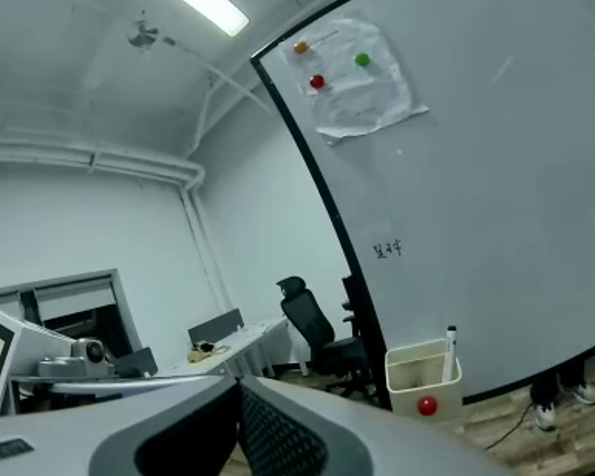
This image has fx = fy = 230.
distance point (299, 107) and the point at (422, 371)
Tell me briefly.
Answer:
57.2 cm or so.
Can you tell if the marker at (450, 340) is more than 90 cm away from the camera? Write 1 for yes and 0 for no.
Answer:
0
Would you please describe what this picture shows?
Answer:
A tilted view of a white-walled room shows a large whiteboard with a pinned sheet of paper and a small holder, with a black office chair and a desk behind it and part of a gripper at the bottom.
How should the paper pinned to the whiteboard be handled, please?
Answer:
Gently, to avoid tearing it
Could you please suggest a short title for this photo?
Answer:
Whiteboard in an office
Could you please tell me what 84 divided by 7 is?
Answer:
84 divided by 7 is 12.
